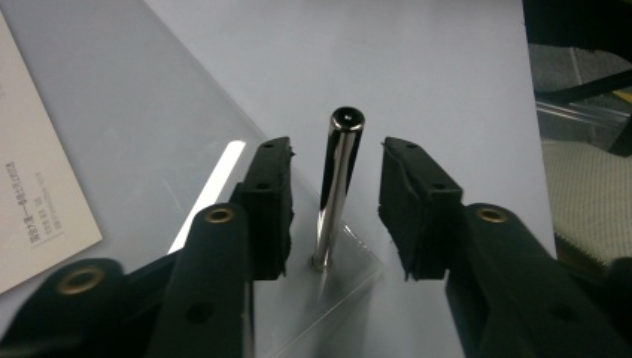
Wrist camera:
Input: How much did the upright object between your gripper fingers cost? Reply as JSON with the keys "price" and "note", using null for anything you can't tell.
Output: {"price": null, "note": "The price can't be told from this photo."}
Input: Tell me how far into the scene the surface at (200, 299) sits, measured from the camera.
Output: 5.3 centimetres
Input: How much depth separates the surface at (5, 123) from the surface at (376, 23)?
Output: 6.5 centimetres
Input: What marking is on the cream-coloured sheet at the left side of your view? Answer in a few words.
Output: Small printed dark text
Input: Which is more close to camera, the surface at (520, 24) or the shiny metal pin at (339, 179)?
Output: The shiny metal pin at (339, 179)
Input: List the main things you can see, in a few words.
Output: Metal pin, clear sheet, cream card, pale tabletop, black gripper fingers
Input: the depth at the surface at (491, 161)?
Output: 14.4 centimetres
